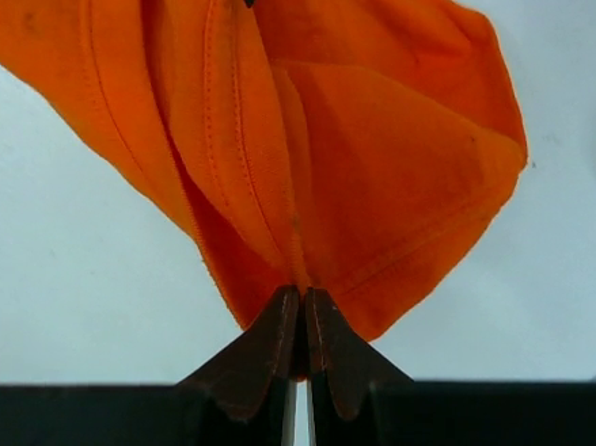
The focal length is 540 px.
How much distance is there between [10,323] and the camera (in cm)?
30.2

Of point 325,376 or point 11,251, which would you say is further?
point 11,251

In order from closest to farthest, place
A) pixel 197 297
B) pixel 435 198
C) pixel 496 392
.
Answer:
pixel 496 392
pixel 435 198
pixel 197 297

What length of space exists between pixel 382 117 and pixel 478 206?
0.195 ft

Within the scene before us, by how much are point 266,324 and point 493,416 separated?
0.080 metres

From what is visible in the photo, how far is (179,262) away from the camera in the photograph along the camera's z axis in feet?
0.980

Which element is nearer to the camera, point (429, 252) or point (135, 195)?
point (429, 252)

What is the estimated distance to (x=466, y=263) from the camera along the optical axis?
0.322 m

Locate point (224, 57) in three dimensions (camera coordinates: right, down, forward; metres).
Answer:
(-0.023, -0.051, 0.166)

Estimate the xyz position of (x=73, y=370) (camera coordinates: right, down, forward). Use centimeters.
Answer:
(-13.5, 8.9, 32.2)

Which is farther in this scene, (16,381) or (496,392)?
(16,381)

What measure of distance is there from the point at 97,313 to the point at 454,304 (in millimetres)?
215

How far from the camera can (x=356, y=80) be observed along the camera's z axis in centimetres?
22.4

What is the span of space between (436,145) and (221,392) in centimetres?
17.7

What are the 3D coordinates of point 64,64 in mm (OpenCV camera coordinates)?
(-92, -63, 209)

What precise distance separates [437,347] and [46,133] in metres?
0.263

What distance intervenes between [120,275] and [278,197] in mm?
166

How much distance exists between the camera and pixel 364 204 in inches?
8.71

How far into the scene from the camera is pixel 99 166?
269 mm

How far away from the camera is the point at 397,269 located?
221 millimetres

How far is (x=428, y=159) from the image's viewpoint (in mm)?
227

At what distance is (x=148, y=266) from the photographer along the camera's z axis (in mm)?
298

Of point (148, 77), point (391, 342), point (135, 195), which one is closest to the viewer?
point (148, 77)
